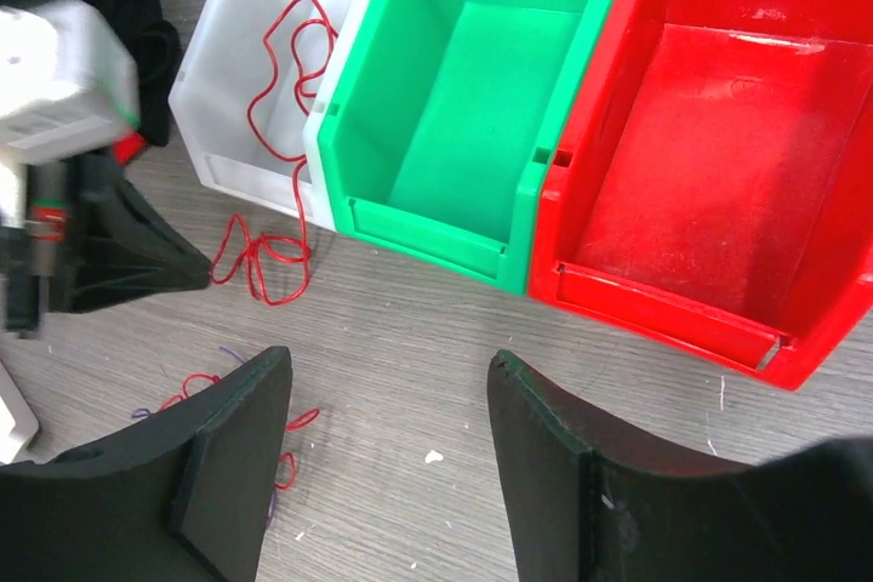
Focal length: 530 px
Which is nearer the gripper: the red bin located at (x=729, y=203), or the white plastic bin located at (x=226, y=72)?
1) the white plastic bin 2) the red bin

2) the red bin

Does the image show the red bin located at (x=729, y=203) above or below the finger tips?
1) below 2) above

2) above

